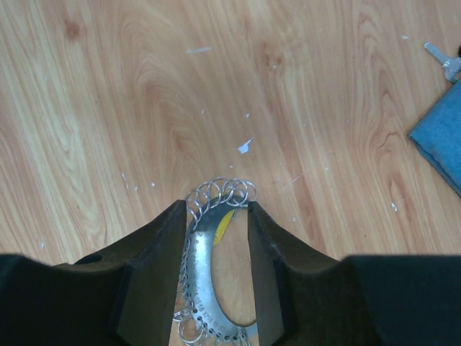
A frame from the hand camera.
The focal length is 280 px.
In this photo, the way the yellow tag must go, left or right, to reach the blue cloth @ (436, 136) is right.
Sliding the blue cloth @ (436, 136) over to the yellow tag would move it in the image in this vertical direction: down.
